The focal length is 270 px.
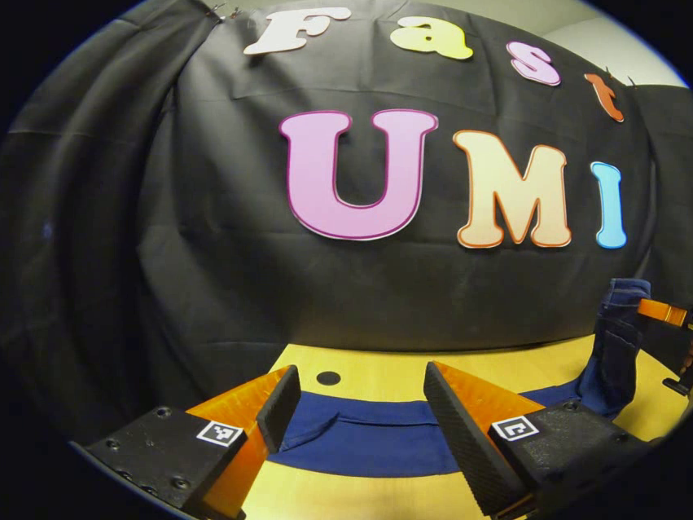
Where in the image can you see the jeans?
(361,440)

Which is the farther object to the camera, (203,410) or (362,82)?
(362,82)

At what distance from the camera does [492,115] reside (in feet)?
0.690

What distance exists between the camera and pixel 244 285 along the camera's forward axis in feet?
0.928

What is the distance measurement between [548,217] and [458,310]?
16.8 centimetres

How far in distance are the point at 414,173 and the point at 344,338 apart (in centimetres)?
22.5

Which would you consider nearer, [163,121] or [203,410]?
[203,410]

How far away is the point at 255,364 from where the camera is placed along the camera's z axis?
1.059ft

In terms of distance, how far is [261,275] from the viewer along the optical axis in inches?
10.90

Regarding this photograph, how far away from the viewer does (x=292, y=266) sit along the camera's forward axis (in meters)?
0.270

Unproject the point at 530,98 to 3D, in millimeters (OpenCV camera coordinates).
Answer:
(221, -224, 196)

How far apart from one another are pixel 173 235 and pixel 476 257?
351 millimetres

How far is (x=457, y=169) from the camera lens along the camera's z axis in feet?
0.751

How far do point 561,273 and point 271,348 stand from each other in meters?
0.400

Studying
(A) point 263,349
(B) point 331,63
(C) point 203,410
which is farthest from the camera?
(A) point 263,349

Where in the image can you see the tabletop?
(377, 383)

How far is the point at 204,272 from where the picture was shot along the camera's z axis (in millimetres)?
279

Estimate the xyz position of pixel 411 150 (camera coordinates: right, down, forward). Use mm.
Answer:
(61, -119, 223)

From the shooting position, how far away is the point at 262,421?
79mm
